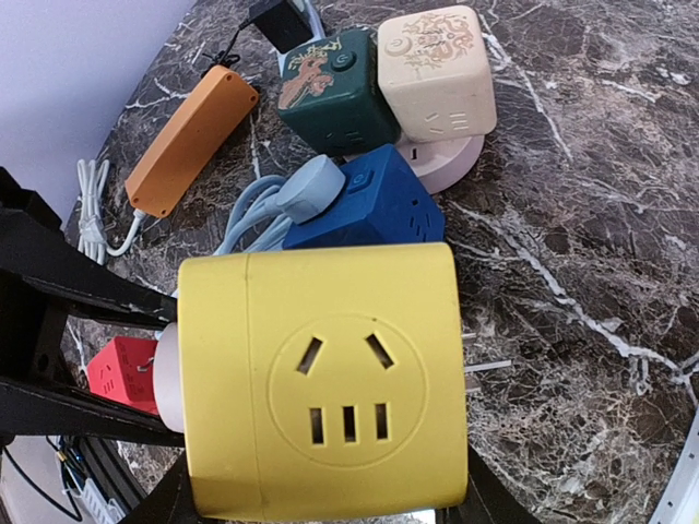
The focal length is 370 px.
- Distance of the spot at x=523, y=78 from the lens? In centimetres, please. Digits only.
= 22.7
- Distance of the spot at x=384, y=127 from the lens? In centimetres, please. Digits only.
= 19.5
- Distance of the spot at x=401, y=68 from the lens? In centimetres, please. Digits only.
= 16.7
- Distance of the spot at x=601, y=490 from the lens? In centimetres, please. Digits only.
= 15.0
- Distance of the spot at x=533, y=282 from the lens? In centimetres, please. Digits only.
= 19.9
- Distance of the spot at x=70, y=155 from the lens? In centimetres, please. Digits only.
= 46.4
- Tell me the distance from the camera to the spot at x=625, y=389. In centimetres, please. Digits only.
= 16.1
